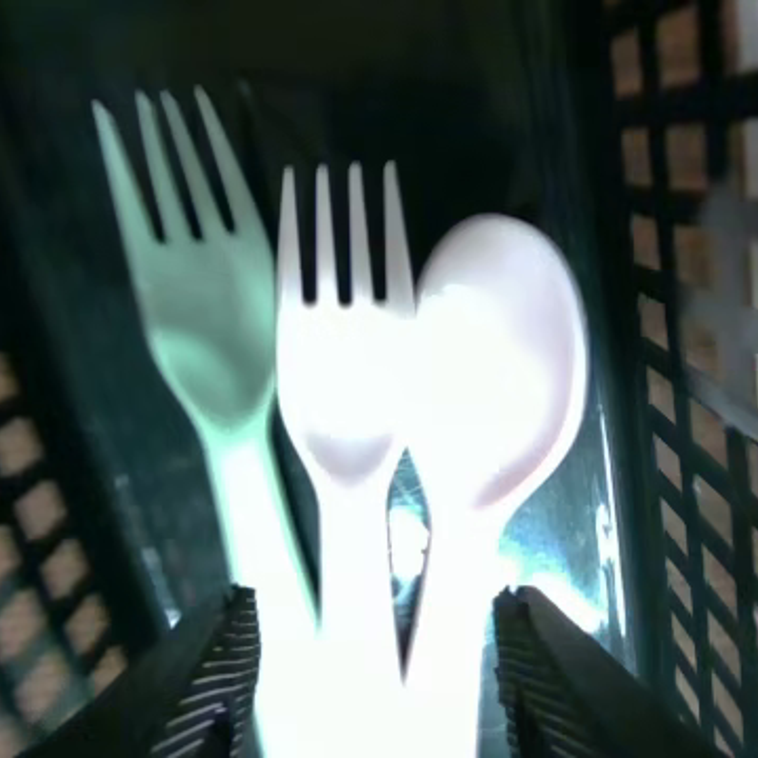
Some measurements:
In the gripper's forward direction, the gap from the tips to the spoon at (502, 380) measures 0.031 metres.
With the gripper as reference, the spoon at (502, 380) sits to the right.
